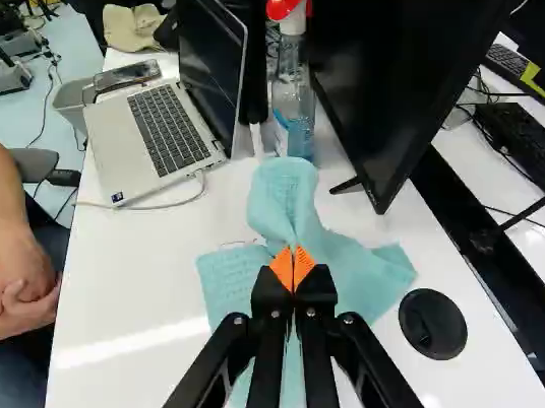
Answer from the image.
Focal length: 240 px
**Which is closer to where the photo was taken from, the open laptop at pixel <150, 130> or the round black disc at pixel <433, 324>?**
round black disc

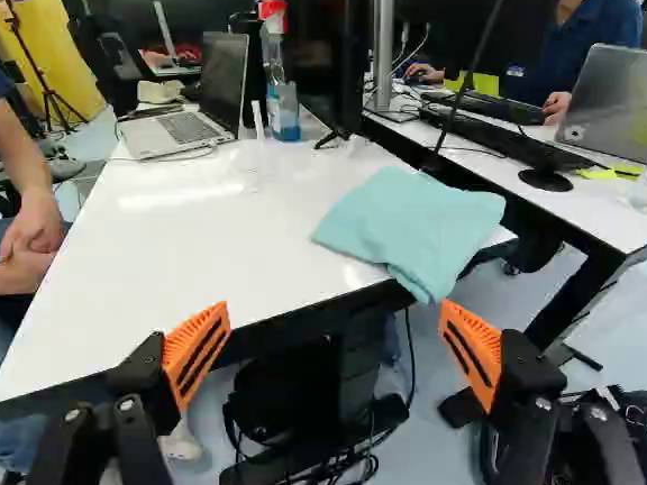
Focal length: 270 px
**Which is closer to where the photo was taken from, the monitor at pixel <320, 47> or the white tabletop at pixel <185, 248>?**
white tabletop

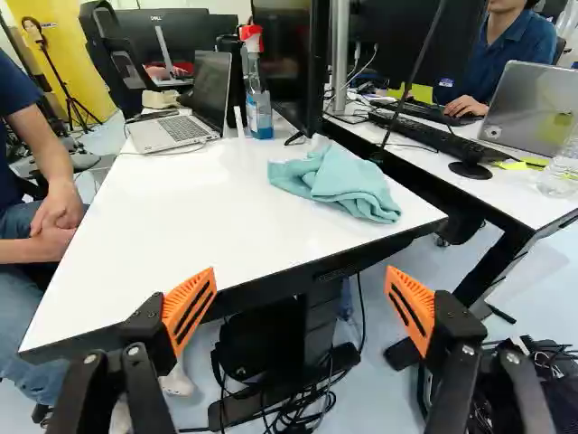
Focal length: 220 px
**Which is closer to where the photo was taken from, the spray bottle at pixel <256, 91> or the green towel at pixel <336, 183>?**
green towel

